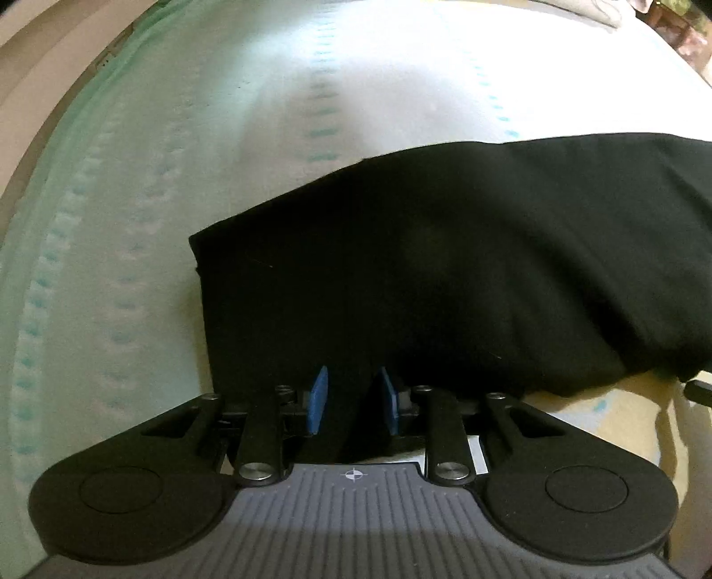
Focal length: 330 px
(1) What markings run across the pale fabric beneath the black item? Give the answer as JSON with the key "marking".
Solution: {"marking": "rows of blue-green dashes"}
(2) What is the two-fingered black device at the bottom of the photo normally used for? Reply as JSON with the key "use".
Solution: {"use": "gripping and picking up objects"}
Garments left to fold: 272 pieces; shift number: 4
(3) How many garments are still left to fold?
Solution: There are 272 pieces left to fold.
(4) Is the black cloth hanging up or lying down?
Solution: Lying down
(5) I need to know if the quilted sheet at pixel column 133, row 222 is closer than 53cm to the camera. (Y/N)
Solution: Y.
